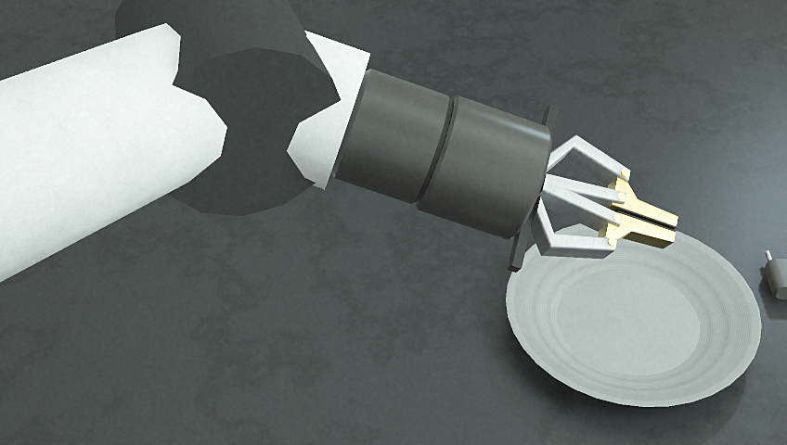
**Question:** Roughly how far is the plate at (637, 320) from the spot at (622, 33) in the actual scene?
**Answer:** 465 mm

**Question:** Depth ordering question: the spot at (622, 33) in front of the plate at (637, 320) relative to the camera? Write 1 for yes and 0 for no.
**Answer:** 0

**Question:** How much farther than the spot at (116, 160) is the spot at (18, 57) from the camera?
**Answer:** 743 mm

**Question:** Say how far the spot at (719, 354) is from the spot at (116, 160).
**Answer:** 538 mm

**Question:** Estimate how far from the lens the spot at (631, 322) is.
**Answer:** 800 mm

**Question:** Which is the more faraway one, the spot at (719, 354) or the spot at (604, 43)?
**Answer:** The spot at (604, 43)

